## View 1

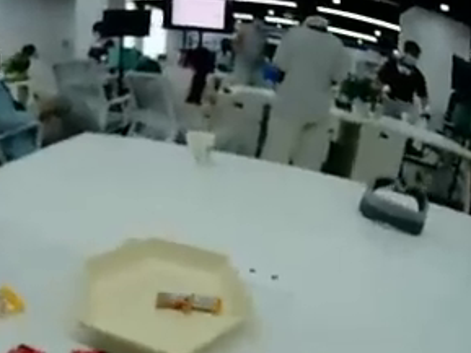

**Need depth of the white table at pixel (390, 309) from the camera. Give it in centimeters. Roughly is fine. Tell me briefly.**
Around 46 cm.

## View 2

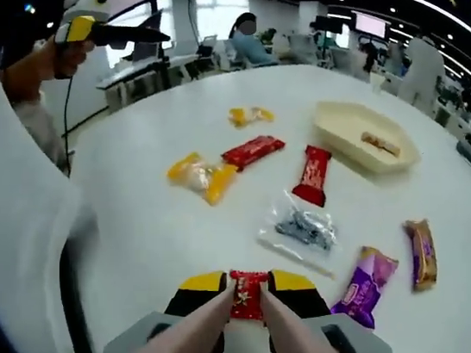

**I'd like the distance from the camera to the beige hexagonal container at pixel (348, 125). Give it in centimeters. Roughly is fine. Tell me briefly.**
Maybe 29 cm.

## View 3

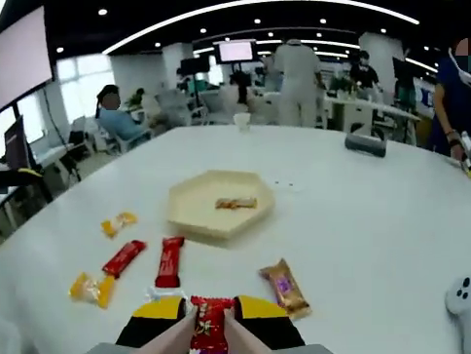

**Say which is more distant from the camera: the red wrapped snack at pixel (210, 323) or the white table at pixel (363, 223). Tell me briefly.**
the white table

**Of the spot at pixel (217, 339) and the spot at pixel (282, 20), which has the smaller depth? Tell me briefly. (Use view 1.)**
That's the spot at pixel (217, 339).

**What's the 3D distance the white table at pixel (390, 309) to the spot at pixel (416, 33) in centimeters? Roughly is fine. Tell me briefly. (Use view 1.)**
About 580 cm apart.

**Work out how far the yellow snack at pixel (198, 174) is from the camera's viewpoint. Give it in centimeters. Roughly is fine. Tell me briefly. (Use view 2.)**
Estimated at 20 cm.

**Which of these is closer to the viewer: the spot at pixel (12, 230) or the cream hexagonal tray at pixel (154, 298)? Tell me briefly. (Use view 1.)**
The cream hexagonal tray at pixel (154, 298), I think.

